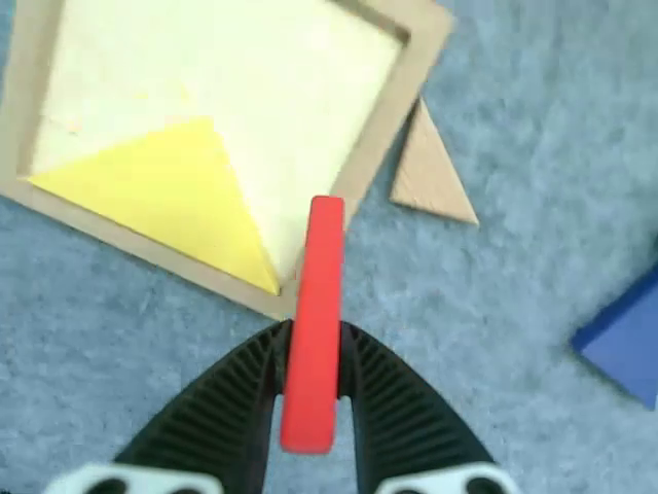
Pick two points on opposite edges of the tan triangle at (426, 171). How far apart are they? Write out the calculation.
Actual span ≈ 2.2 cm
Edge pixels: (391, 187), (450, 161)
Apparent span = √((450 − 391)² + (187 − 161)²) = 64 px
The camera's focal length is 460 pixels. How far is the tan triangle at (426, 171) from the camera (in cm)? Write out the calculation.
Distance = focal length × actual span ÷ apparent span = 460 × 2.2 ÷ 64 = 15.8 cm
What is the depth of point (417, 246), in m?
0.179
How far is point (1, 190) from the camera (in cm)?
16.5
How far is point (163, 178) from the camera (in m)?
0.160
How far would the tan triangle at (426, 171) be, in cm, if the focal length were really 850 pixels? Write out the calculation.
Distance = focal length × actual span ÷ apparent span = 850 × 2.2 ÷ 64 = 29.2 cm
